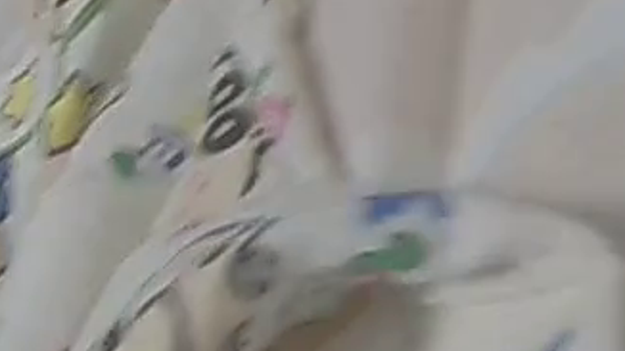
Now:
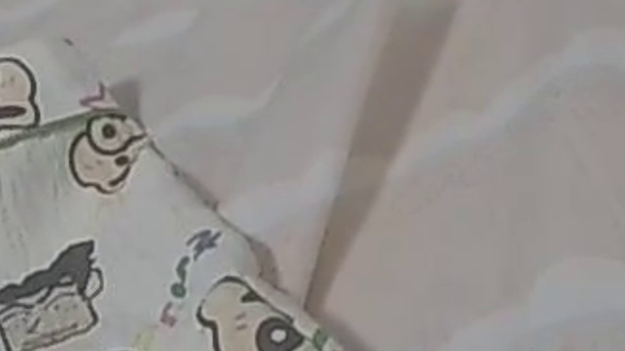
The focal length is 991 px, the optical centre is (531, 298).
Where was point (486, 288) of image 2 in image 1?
out of view
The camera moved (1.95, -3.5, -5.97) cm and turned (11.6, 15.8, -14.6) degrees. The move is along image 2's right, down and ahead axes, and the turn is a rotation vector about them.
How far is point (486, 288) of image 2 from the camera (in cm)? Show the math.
Same point in image 1: out of view, so can't triangulate
Depth by eye ≈ 23.5 cm
